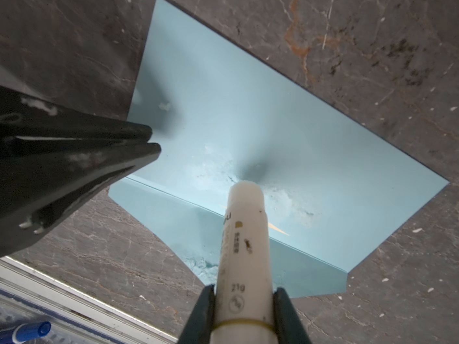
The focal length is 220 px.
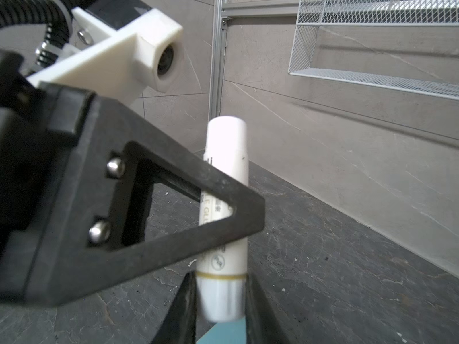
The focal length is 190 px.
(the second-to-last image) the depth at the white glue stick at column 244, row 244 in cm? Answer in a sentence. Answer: The distance from the camera to the white glue stick at column 244, row 244 is 9.8 centimeters.
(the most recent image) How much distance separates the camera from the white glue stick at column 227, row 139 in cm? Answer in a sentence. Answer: The white glue stick at column 227, row 139 appears at a camera distance of 10.1 centimeters.
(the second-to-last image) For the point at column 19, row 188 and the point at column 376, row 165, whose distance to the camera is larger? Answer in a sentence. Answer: From the camera's viewpoint, the farther of the point at column 19, row 188 and the point at column 376, row 165 is the point at column 376, row 165.
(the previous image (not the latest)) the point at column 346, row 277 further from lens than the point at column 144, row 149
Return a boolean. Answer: true
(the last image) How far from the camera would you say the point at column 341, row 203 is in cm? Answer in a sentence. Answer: Measured from the camera, the point at column 341, row 203 is 54.2 centimeters away.
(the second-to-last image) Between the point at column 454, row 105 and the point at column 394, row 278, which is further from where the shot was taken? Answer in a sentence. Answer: In terms of distance to the camera, between the point at column 394, row 278 and the point at column 454, row 105 the larger belongs to the point at column 394, row 278.
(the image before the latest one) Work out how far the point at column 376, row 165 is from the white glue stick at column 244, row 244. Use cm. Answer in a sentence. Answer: The Euclidean distance from the point at column 376, row 165 to the white glue stick at column 244, row 244 measures 11.5 centimeters.
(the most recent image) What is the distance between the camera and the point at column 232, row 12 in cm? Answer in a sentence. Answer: Relative to the camera, the point at column 232, row 12 sits at a depth of 61.0 centimeters.
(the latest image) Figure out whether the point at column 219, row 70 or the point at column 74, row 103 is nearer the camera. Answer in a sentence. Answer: Of the point at column 74, row 103 and the point at column 219, row 70, nearest the camera position is the point at column 74, row 103.
